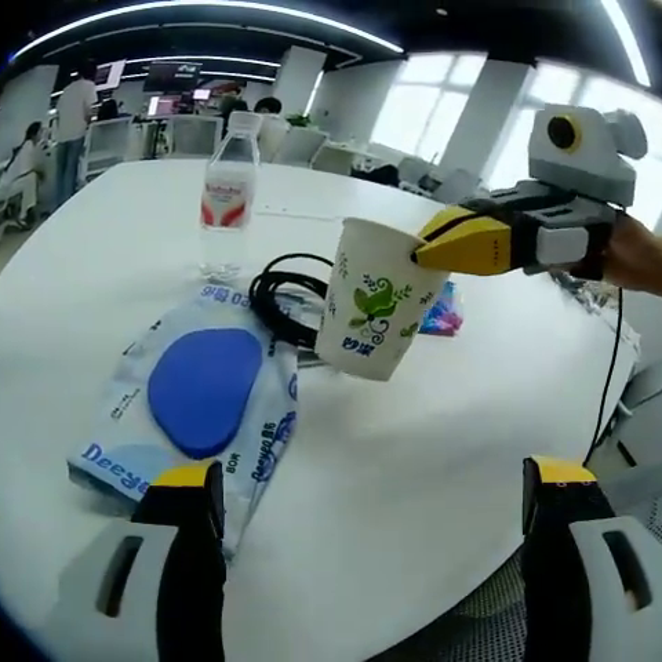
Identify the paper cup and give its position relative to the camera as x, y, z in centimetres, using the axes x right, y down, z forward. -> (0.2, -1.4, 15.6)
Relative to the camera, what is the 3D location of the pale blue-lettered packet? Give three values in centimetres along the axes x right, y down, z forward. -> (-11.1, 3.8, 16.1)
